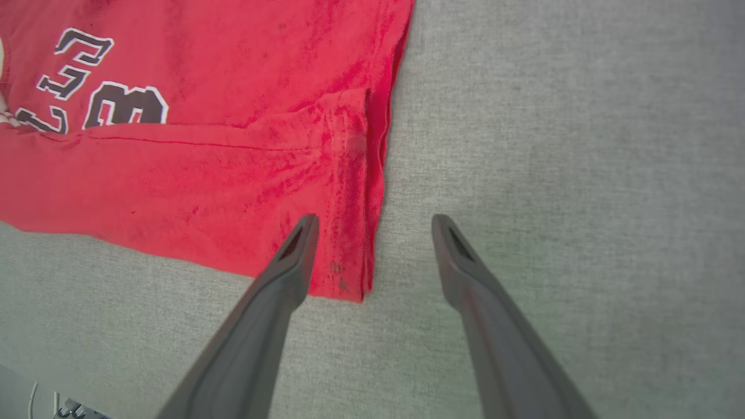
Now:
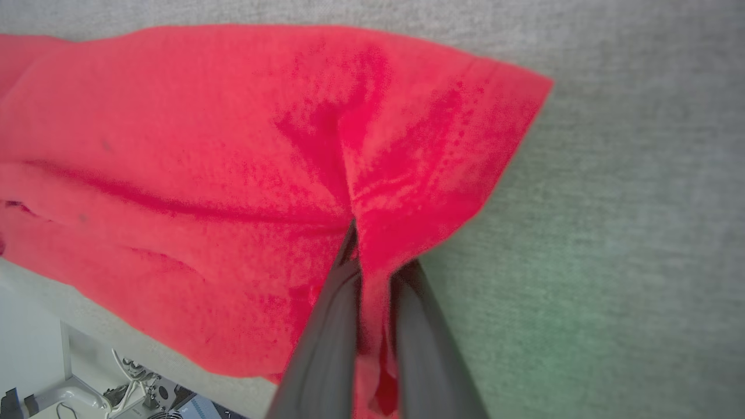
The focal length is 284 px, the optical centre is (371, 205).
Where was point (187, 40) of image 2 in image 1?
[169, 165]
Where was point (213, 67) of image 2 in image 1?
[185, 182]
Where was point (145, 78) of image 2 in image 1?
[137, 184]
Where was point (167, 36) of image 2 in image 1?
[157, 161]
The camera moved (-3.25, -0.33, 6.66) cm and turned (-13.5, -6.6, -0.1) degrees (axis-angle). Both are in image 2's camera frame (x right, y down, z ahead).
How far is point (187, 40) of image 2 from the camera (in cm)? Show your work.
Same point in image 1: (169, 165)
Lens distortion: small
With the camera's turn undone = (169, 165) rotated by (13.5, 6.6, 0.1) degrees = (205, 98)
Disparity in y = 98 − 40 = 58 px
Pixels from centre = 98 − 205 = -107 px
Depth = (focal length × move down − pixels from centre × move ahead) / disparity = (284 × (-0.33) − (-107) × 6.66) / 58 = (-93.72 − (-712.62)) / 58 = 618.9 / 58 = 10.7 cm
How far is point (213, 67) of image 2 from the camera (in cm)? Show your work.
Same point in image 1: (185, 182)
Lens distortion: small
With the camera's turn undone = (185, 182) rotated by (13.5, 6.6, 0.1) degrees = (222, 116)
Disparity in y = 116 − 67 = 49 px
Pixels from centre = 116 − 205 = -89 px
Depth = (focal length × move down − pixels from centre × move ahead) / disparity = (284 × (-0.33) − (-89) × 6.66) / 49 = (-93.72 − (-592.74)) / 49 = 499.02 / 49 = 10.2 cm
